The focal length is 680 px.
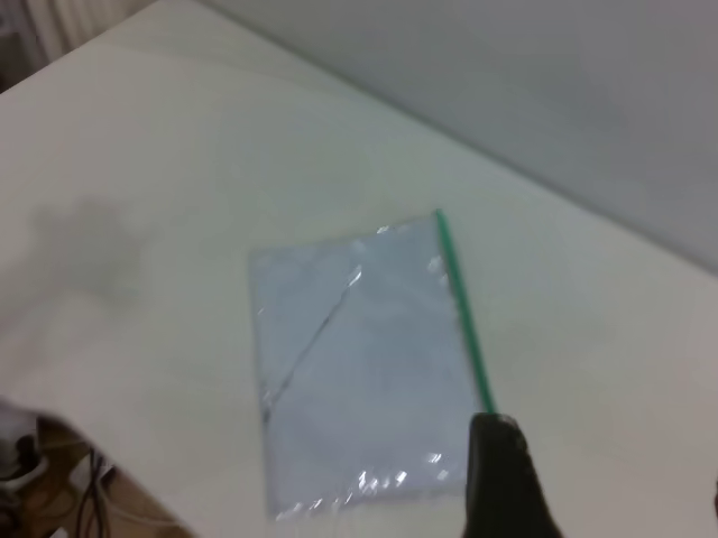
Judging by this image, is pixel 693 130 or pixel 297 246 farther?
pixel 297 246

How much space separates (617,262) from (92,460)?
1243 mm

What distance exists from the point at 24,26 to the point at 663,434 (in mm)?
1089

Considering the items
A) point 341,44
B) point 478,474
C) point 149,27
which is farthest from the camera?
point 149,27

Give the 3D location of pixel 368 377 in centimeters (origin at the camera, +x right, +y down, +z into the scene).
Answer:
(1.6, 10.6, 70.4)

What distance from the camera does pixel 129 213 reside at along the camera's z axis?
831 mm

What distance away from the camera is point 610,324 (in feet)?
2.44

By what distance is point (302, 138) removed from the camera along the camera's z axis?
0.91 meters

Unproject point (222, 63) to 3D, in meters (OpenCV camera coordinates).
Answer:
(-0.188, -0.307, 0.994)

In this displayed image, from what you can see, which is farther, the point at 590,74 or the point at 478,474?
the point at 590,74

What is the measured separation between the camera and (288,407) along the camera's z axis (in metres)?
0.69

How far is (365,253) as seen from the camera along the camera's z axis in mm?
796

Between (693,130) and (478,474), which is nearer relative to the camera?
(478,474)

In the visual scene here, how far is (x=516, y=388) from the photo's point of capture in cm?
69.7

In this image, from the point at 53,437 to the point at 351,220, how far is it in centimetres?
110.0

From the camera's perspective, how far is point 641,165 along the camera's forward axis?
748 millimetres

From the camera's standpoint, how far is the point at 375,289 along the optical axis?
76.7 centimetres

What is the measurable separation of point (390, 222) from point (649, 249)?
0.30m

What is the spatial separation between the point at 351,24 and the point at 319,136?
147mm

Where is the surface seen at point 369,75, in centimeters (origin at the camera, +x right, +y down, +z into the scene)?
(2.3, -27.1, 93.0)

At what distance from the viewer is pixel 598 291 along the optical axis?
767 millimetres

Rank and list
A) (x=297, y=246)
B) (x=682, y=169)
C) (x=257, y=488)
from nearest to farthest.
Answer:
(x=257, y=488) → (x=682, y=169) → (x=297, y=246)

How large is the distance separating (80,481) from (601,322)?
1.23 metres
